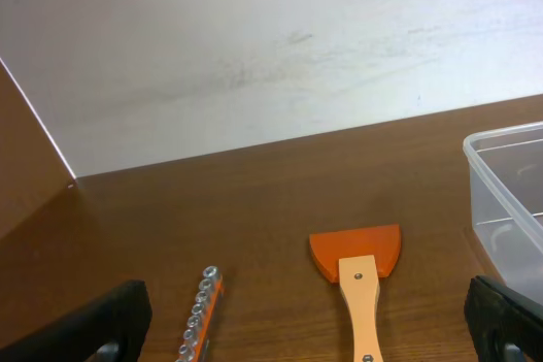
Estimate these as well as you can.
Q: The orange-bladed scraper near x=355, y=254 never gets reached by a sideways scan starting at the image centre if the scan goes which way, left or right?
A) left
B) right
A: A)
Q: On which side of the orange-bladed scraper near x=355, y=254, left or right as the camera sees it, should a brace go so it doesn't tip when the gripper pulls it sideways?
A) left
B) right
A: A)
